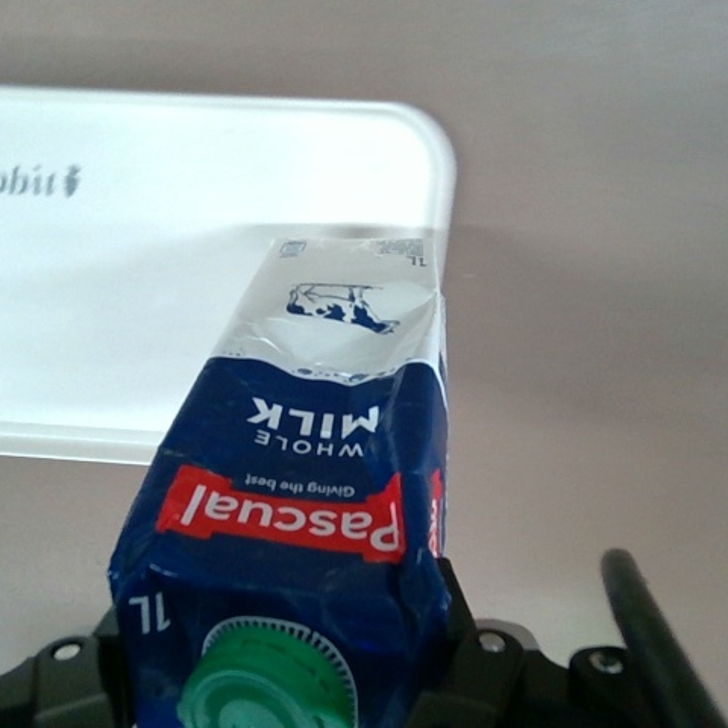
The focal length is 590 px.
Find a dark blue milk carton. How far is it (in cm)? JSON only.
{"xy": [278, 587], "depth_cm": 11.4}
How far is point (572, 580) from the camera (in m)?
0.431
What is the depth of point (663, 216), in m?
0.300
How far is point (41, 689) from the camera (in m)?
0.100
